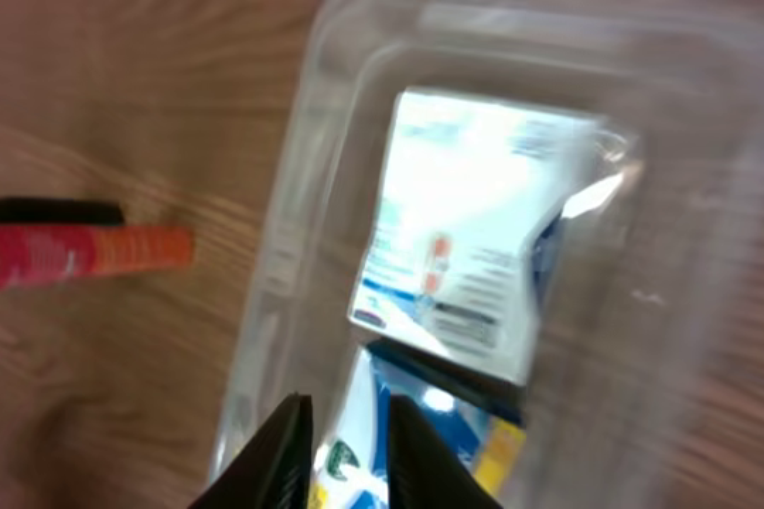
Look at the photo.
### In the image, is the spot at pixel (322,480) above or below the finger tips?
In the image, the spot at pixel (322,480) is below the finger tips.

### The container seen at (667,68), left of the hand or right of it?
For alignment with the container seen at (667,68), the direction of travel is right.

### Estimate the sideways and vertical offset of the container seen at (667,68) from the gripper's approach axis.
Aligning the claw with the container seen at (667,68) in the gripper's frame takes 0.140 m right and 0.062 m up.

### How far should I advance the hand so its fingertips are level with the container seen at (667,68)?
The gripper's remaining advance to be level with the container seen at (667,68) is 0.141 m.

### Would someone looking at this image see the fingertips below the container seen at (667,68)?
Yes.

